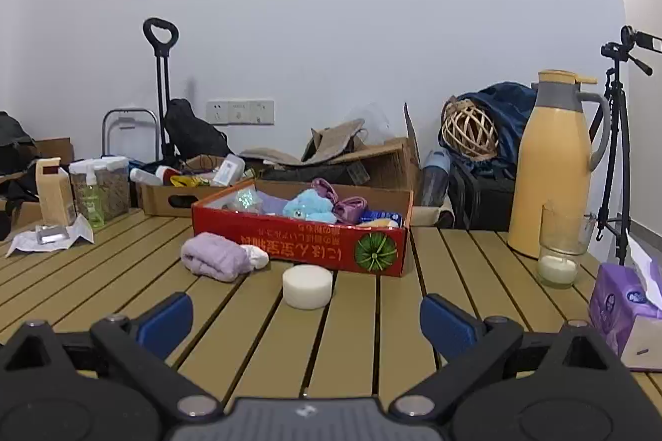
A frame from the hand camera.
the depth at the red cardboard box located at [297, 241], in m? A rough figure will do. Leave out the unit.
0.51

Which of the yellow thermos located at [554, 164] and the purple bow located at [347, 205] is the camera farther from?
purple bow

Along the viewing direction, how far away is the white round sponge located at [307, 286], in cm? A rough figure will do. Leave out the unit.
41

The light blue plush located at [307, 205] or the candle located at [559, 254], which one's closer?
candle

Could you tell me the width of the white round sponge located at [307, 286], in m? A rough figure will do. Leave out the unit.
0.06

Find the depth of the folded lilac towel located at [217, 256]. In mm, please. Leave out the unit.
466

